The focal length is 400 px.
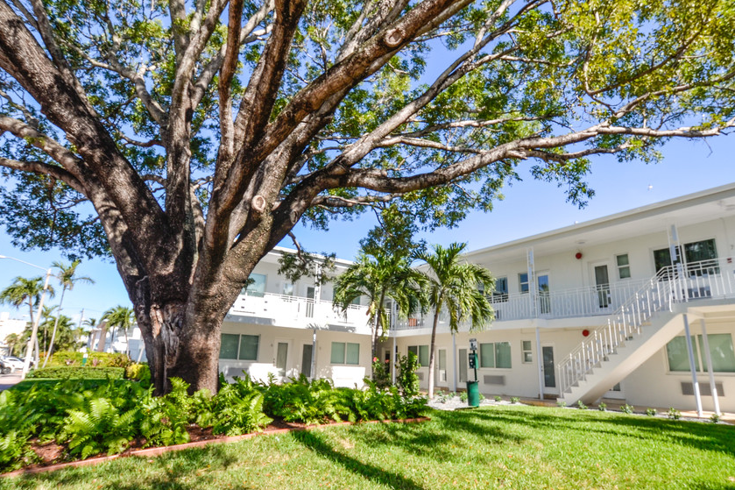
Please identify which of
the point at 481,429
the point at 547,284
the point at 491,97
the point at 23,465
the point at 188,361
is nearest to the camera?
the point at 23,465

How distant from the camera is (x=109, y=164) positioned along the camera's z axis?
21.6 feet

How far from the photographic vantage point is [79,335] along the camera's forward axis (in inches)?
2459

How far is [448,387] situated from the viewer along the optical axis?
20.7 metres

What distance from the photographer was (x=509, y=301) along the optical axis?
1701 cm

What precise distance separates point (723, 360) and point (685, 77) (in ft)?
34.5

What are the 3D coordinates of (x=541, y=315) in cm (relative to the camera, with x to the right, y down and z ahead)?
(711, 291, 1635)

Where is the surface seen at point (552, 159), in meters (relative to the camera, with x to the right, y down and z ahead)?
(3.52, -1.62, 7.79)

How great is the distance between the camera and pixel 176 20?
787cm

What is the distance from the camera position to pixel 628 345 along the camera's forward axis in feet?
39.0

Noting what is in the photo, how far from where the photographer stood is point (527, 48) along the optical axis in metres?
8.19

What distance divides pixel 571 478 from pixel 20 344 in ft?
283

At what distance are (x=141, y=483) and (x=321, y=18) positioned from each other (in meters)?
10.3

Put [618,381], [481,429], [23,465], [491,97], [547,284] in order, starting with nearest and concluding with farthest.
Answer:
[23,465] → [481,429] → [491,97] → [618,381] → [547,284]

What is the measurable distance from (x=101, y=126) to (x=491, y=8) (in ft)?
28.3

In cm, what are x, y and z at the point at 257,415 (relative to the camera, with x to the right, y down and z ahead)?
(-184, 283, 640)

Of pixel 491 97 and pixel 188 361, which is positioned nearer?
pixel 188 361

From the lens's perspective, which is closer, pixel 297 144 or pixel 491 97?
pixel 297 144

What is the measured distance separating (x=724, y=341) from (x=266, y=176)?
15374 mm

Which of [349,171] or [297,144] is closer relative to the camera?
[297,144]

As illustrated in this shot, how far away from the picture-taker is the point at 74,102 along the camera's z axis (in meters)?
6.48

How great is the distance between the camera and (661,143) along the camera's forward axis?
853 cm

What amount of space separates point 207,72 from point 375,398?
788cm
